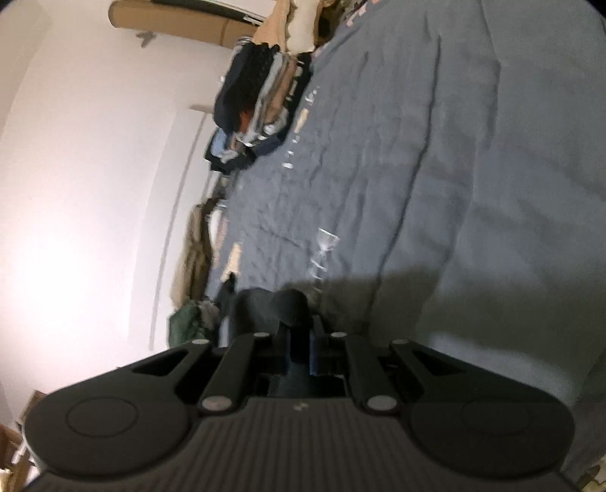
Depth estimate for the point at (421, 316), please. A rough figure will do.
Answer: Roughly 16cm
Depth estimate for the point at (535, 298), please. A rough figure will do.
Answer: Roughly 9cm
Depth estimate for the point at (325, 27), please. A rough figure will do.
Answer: Roughly 99cm
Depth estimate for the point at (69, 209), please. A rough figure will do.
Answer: Roughly 144cm
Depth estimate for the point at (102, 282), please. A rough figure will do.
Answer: Roughly 161cm
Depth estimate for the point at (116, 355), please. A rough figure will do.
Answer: Roughly 174cm
